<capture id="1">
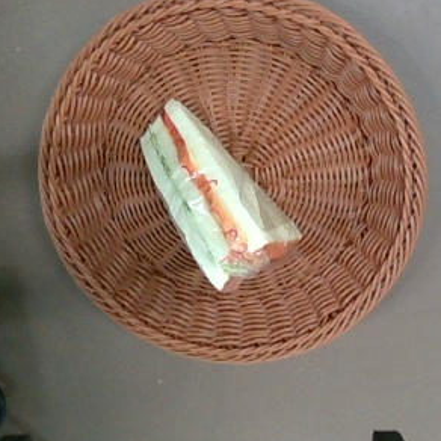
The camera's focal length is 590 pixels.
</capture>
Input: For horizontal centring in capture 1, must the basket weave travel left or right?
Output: left
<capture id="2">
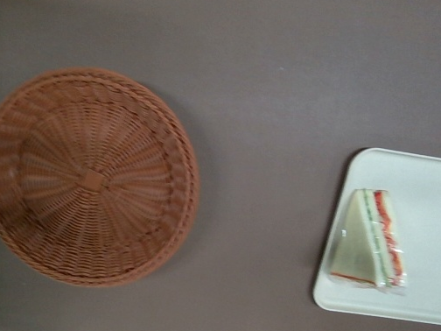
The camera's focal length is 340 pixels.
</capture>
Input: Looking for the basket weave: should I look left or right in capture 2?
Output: left
